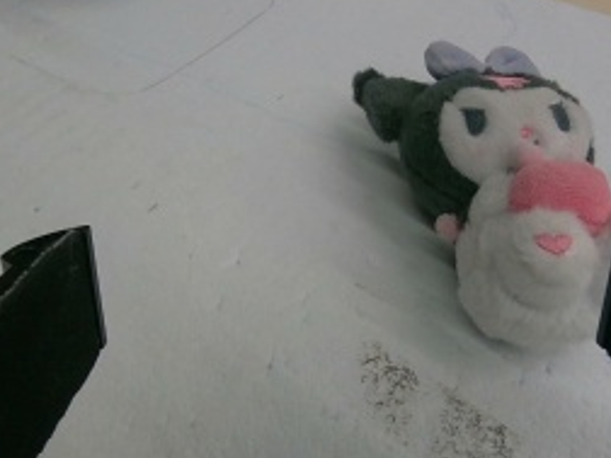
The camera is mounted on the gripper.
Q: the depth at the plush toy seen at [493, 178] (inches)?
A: 6.2
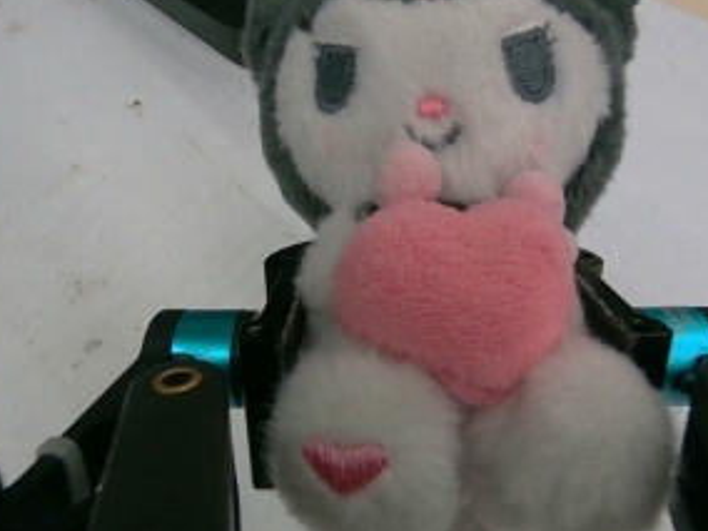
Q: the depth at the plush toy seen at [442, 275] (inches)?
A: 2.2
